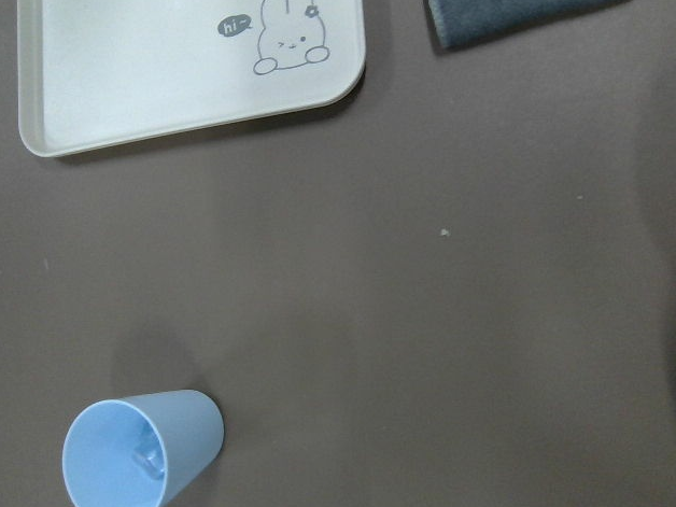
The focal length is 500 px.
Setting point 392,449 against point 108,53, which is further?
point 108,53

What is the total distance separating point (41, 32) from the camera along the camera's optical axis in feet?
1.45

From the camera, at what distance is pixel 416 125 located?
33.9 centimetres

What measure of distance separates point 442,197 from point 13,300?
0.38 m

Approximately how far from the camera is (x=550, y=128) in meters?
0.31

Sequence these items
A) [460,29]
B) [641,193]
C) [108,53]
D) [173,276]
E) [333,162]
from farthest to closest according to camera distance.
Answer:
[108,53]
[173,276]
[333,162]
[460,29]
[641,193]

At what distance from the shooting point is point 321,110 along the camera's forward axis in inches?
14.20

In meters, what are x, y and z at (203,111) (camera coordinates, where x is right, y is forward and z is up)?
(-0.104, 0.387, 0.111)

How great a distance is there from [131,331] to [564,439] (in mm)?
320

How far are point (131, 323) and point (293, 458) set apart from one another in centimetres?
16.6

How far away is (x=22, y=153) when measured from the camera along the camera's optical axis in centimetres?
44.3

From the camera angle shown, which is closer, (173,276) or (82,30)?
(173,276)

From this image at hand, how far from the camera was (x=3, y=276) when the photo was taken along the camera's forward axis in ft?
1.44

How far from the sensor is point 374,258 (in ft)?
1.12

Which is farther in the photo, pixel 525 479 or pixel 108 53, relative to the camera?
pixel 108 53

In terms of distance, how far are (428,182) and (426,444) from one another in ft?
0.56

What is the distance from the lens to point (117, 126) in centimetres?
41.1

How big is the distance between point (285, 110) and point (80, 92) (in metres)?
0.20

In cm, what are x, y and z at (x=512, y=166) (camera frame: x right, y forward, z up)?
(11.2, 31.9, 5.6)

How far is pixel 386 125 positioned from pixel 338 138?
0.04 m

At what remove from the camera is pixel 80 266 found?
41.6cm

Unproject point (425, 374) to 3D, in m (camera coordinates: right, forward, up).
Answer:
(0.058, 0.327, -0.079)

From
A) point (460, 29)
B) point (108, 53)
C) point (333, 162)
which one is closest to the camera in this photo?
point (460, 29)
